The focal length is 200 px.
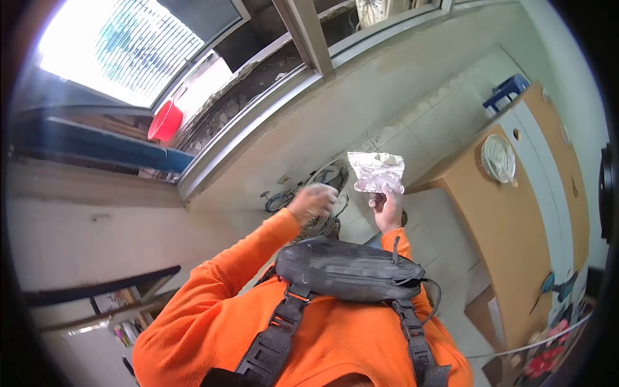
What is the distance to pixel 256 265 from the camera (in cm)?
36.6

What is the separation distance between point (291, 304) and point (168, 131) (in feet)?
6.900

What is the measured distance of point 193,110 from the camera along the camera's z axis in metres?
1.865

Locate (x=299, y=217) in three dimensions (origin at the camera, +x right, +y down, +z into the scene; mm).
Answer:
(-25, 52, 430)

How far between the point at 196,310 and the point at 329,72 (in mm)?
682

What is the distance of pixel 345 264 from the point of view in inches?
10.63

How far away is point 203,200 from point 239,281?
1.500 feet

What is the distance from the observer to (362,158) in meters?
0.534

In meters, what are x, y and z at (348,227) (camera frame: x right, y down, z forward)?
(0.243, 0.226, 1.280)

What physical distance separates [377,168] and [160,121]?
2245mm

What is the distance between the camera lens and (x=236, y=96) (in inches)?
64.33

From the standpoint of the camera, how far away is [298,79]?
576 mm

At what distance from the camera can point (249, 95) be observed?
1642mm

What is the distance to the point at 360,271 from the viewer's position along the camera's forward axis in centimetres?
26.4

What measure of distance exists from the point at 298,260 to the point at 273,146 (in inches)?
22.58

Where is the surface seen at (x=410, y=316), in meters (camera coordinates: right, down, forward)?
(0.138, 0.170, 0.210)

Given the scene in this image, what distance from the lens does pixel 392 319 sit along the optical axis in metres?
0.220
